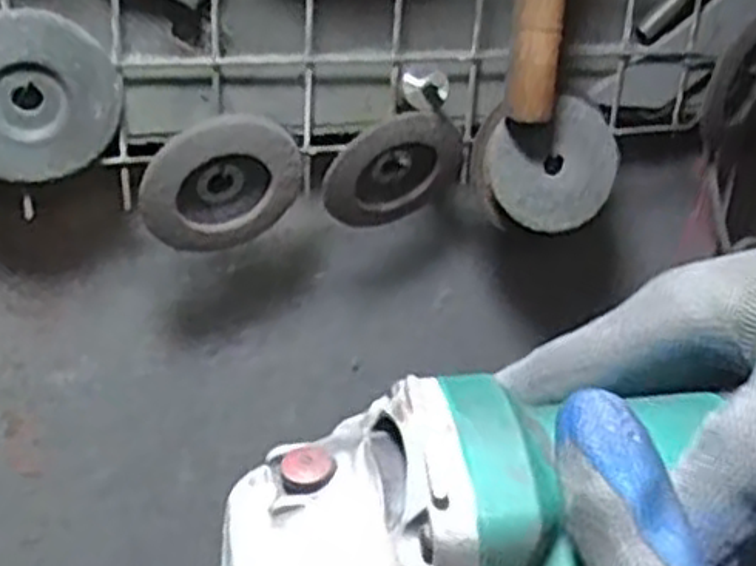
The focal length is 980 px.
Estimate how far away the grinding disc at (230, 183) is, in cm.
57.5
